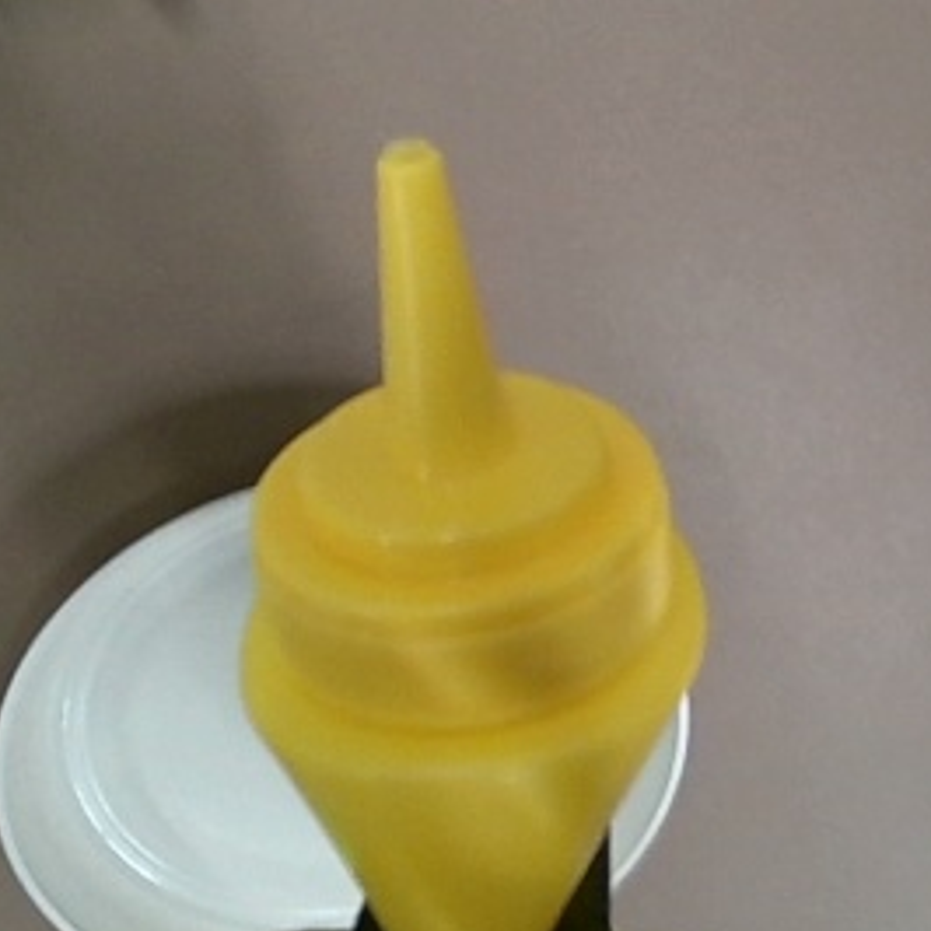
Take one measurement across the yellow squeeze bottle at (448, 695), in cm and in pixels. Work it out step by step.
Physical size ≈ 3.6 cm
Endpoints: (245, 631), (646, 758)
Size in pixels = √((646 - 245)² + (758 - 631)²) = 421 px
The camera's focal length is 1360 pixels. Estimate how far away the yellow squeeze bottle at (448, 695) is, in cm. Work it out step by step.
Distance = focal length × physical size / size in pixels = 1360 × 3.6 / 421 = 11.6 cm
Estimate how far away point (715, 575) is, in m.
0.437
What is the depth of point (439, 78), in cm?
33.8
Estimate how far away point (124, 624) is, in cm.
37.2
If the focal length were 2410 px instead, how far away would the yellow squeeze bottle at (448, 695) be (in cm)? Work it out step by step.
Distance = focal length × physical size / size in pixels = 2410 × 3.6 / 421 = 20.6 cm
